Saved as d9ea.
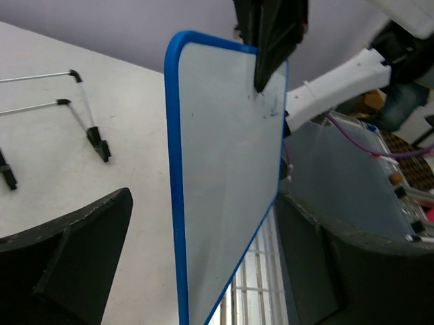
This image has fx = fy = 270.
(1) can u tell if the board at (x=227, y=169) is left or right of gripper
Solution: right
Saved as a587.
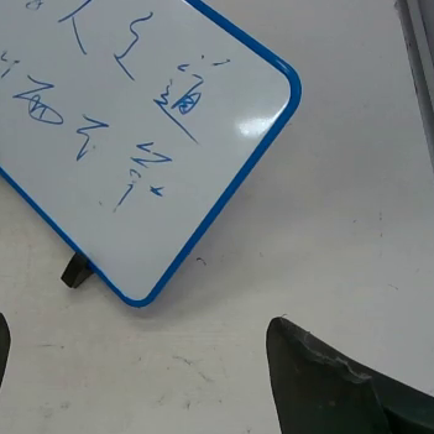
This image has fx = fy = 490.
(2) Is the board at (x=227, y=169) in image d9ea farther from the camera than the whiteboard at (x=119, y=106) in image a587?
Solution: no
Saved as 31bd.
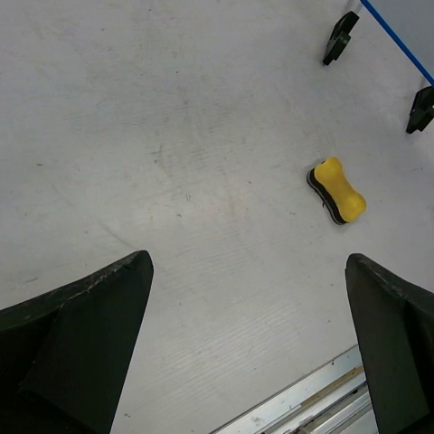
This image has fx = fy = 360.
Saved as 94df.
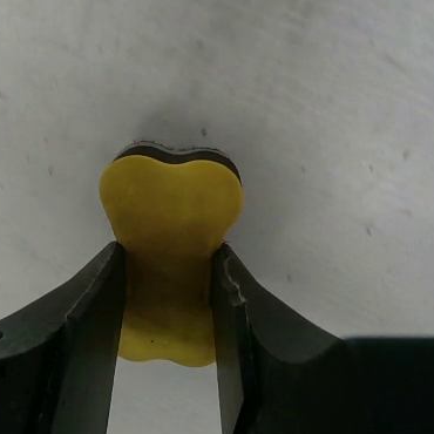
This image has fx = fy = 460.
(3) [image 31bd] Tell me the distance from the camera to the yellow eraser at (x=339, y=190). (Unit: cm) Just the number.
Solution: 38.5
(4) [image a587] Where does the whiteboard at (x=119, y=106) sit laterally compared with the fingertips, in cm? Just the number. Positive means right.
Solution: -2.3
